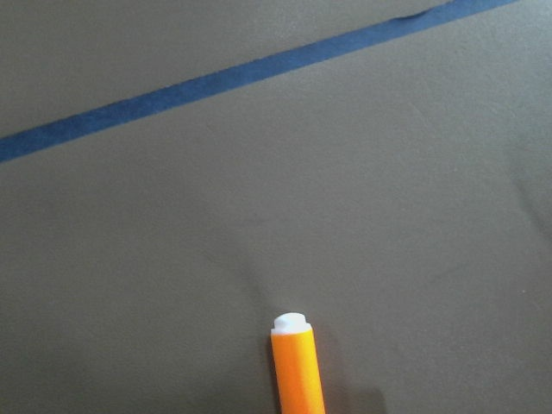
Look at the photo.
Distance of the point at (238, 333) from the lens, in millimeters?
The camera is 158 mm from the point at (238, 333).

For this image, determine the depth of the point at (86, 146). (in millimeters)
I'd estimate 165 mm.

How far is the point at (232, 285) from where the picture was taken, in millimeters?
Approximately 162 mm.

Give me the depth of the point at (278, 204). (in millimeters)
Somewhere near 171 mm.

Need depth of the point at (392, 76) from the camera. (in millimeters)
Somewhere near 190 mm.

Could you estimate how far the point at (427, 179) is from the camera, in millimeters?
Roughly 181 mm.

What's the depth of the point at (164, 56) in this frame, in millimeters?
Somewhere near 178 mm.

How far off is the point at (238, 333) from the point at (427, 179), in millimeters?
It's about 106 mm.

